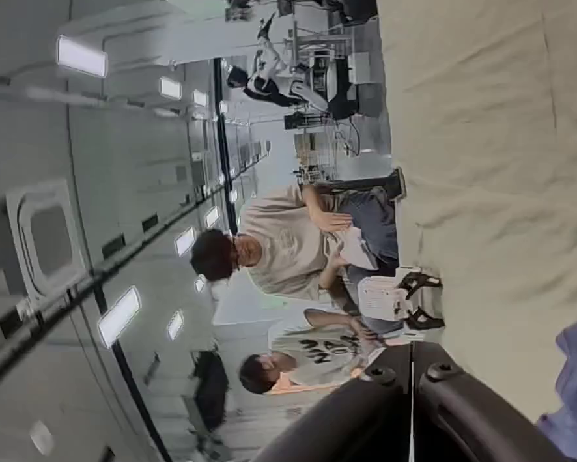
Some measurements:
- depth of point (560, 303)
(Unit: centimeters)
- 33.8 cm
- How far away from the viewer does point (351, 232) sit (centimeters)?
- 146.3 cm
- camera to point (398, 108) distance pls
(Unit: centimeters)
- 91.6 cm
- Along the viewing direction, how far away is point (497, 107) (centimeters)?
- 42.1 cm
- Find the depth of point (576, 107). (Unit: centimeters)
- 26.7 cm
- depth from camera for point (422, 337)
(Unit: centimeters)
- 95.2 cm
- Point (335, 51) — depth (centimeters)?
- 426.0 cm
